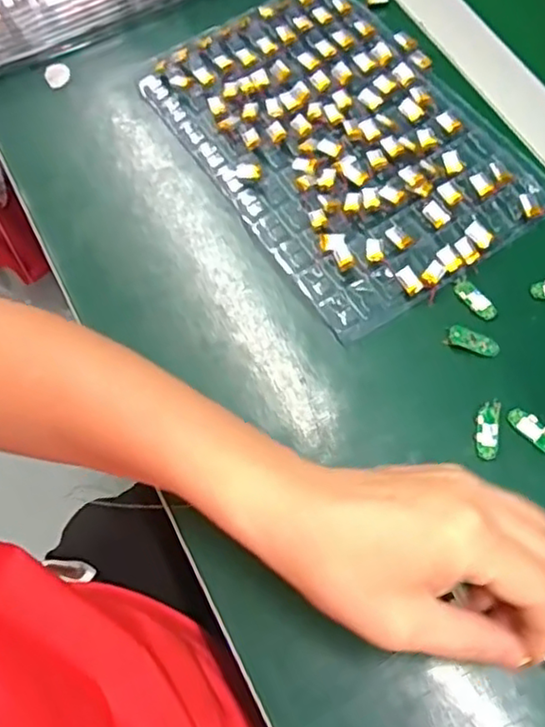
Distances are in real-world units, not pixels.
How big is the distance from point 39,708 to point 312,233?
282 millimetres

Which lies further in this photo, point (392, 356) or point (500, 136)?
point (500, 136)

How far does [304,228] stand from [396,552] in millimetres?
227

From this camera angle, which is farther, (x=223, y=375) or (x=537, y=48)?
(x=537, y=48)

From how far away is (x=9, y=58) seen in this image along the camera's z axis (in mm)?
486

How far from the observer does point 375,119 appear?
429 millimetres

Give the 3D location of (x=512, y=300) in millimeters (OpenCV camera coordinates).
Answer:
(141, -36, 376)

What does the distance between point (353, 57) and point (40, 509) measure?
1.422 ft

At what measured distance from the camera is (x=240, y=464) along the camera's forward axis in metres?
0.27

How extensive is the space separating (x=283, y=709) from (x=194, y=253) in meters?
0.26

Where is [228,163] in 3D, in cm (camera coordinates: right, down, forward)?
(-2.6, -12.7, 43.4)

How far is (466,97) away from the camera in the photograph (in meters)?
0.44

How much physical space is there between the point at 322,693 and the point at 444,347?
191 mm

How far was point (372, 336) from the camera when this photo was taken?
37.6 cm

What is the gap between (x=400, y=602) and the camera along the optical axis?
0.773 ft

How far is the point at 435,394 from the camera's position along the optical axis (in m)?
0.36

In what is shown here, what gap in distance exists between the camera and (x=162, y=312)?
0.40 metres

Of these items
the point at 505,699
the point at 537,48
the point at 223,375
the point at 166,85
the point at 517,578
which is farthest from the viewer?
the point at 537,48

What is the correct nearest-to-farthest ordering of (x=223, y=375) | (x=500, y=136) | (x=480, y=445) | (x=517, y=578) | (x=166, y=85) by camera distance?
(x=517, y=578) → (x=480, y=445) → (x=223, y=375) → (x=500, y=136) → (x=166, y=85)

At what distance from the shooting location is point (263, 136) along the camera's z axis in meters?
0.44

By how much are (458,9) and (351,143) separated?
0.514ft

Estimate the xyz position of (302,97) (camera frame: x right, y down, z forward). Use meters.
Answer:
(0.022, -0.176, 0.445)
